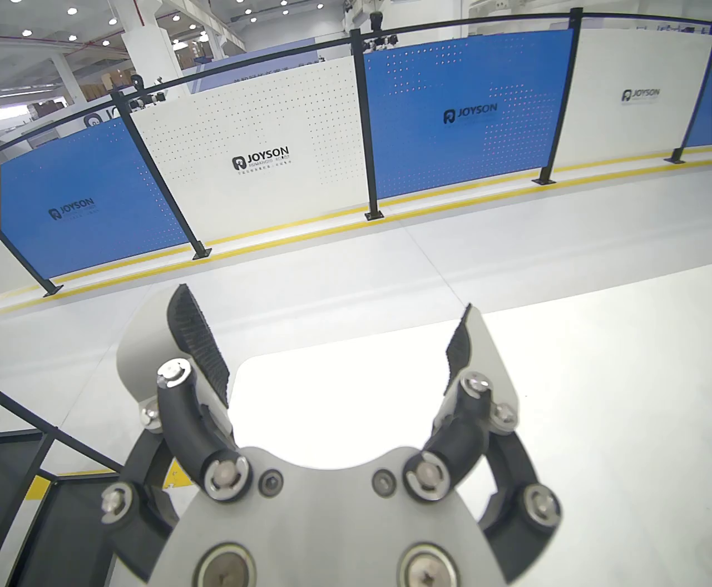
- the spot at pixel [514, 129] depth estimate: 184.7 cm
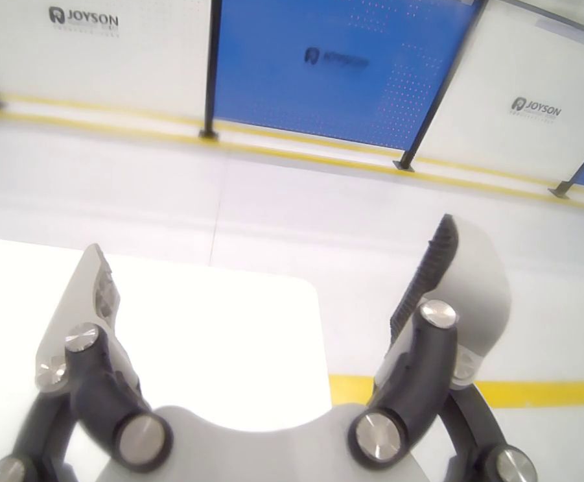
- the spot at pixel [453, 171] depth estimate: 236.6 cm
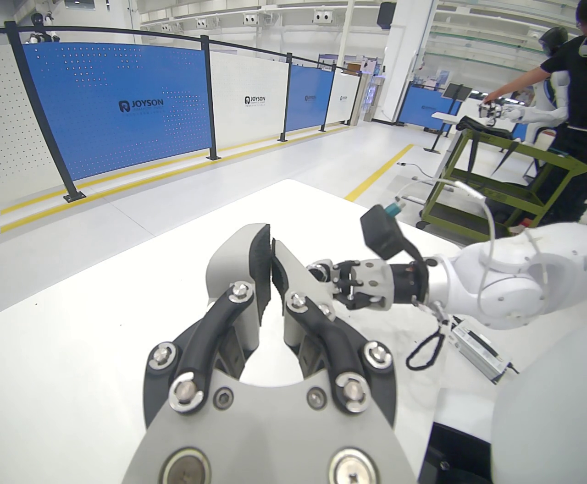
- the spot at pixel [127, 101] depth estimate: 167.6 cm
